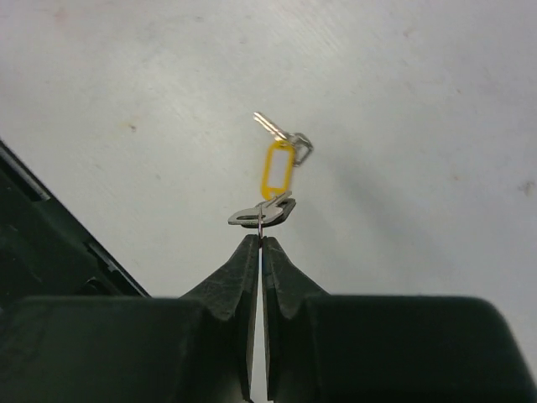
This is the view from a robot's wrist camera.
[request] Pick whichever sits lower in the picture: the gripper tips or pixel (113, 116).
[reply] the gripper tips
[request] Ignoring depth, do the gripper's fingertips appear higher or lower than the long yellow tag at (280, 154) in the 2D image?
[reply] lower
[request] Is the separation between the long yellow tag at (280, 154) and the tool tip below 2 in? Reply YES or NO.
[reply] NO
